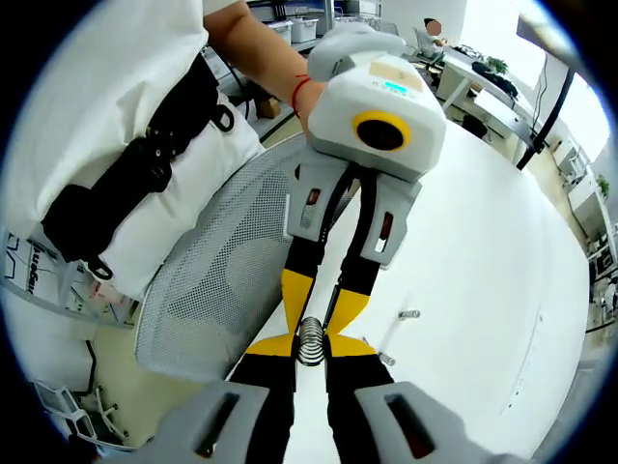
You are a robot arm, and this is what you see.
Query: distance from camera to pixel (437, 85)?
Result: about 1768 millimeters
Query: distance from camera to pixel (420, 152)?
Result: about 81 millimeters
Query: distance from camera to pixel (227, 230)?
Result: about 269 millimeters
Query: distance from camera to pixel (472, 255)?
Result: about 314 millimeters
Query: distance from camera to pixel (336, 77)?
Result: about 66 millimeters
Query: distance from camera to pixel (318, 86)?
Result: about 146 millimeters
